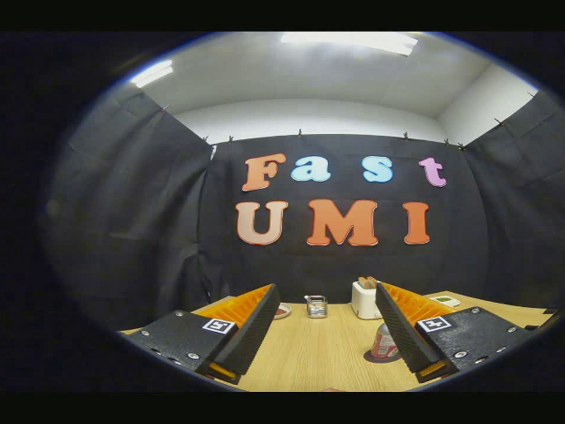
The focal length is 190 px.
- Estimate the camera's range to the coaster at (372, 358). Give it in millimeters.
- about 324 mm
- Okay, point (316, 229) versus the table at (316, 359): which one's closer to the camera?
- the table at (316, 359)
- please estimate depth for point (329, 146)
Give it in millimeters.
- about 1179 mm
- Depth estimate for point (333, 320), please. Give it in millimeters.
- about 690 mm
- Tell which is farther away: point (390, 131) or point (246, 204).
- point (390, 131)
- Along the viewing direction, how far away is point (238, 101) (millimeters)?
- about 1888 mm
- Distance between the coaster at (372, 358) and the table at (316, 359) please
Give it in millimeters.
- about 154 mm
